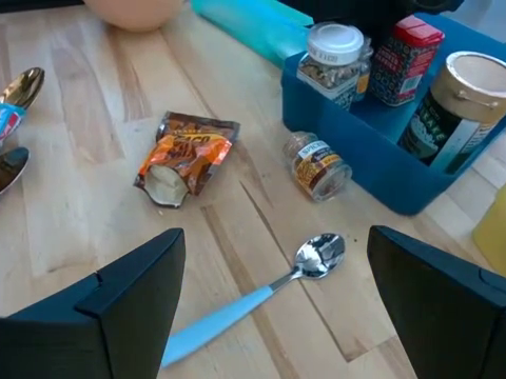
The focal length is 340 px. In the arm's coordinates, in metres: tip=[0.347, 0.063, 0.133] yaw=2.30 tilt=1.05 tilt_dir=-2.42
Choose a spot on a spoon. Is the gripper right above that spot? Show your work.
Spoon: at (320, 252)
Spot straight below the gripper: (265, 359)
Offset right in the picture ~ 0.043 m
Offset up in the picture ~ 0.072 m
Picture right, in the arm's axes = (cos(yaw), sin(yaw)) = (cos(2.30), sin(2.30)) = (-0.666, 0.746)
Picture up, in the arm's axes = (-sin(yaw), cos(yaw)) = (-0.746, -0.666)
Move = offset right * picture right + offset up * picture up = 0.043 * (-0.666, 0.746) + 0.072 * (-0.746, -0.666) = (-0.082, -0.016) m
Target = tip + move = (0.347, 0.063) + (-0.082, -0.016) = (0.265, 0.047) m
Length of the move = sqrt((-0.082)**2 + (-0.016)**2) = 0.084 m
Lined up (within 0.02 m)? 0.084 >= 0.02, so no
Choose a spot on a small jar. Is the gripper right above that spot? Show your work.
Small jar: at (320, 172)
Spot straight below the gripper: (265, 359)
Offset right in the picture ~ 0.046 m
Offset up in the picture ~ 0.134 m
Picture right, in the arm's axes = (cos(yaw), sin(yaw)) = (cos(2.30), sin(2.30)) = (-0.666, 0.746)
Picture up, in the arm's axes = (-sin(yaw), cos(yaw)) = (-0.746, -0.666)
Move = offset right * picture right + offset up * picture up = 0.046 * (-0.666, 0.746) + 0.134 * (-0.746, -0.666) = (-0.131, -0.055) m
Target = tip + move = (0.347, 0.063) + (-0.131, -0.055) = (0.216, 0.008) m
Length of the move = sqrt((-0.131)**2 + (-0.055)**2) = 0.142 m
Lined up (within 0.02 m)? 0.142 >= 0.02, so no
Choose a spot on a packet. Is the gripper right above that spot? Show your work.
Packet: at (194, 138)
Spot straight below the gripper: (265, 359)
Offset right in the picture ~ -0.064 m
Offset up in the picture ~ 0.189 m
Picture right, in the arm's axes = (cos(yaw), sin(yaw)) = (cos(2.30), sin(2.30)) = (-0.666, 0.746)
Picture up, in the arm's axes = (-sin(yaw), cos(yaw)) = (-0.746, -0.666)
Move = offset right * picture right + offset up * picture up = -0.064 * (-0.666, 0.746) + 0.189 * (-0.746, -0.666) = (-0.098, -0.174) m
Target = tip + move = (0.347, 0.063) + (-0.098, -0.174) = (0.249, -0.111) m
Length of the move = sqrt((-0.098)**2 + (-0.174)**2) = 0.200 m
Lined up (within 0.02 m)? 0.200 >= 0.02, so no
